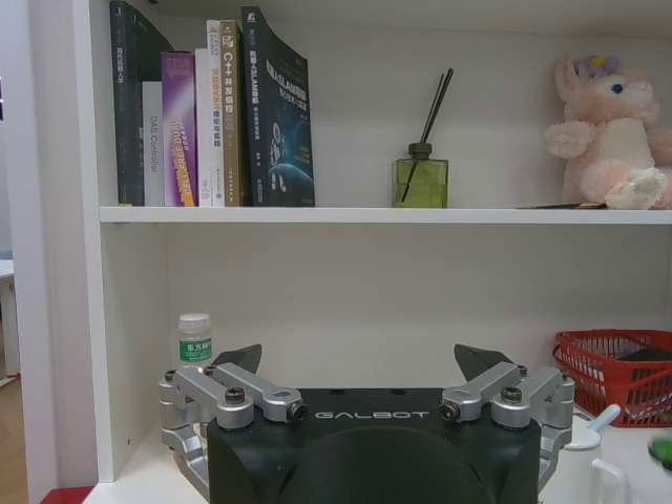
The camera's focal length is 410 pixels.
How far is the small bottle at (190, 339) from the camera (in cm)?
51.9
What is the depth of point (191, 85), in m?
0.542
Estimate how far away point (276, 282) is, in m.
0.752
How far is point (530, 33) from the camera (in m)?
0.735
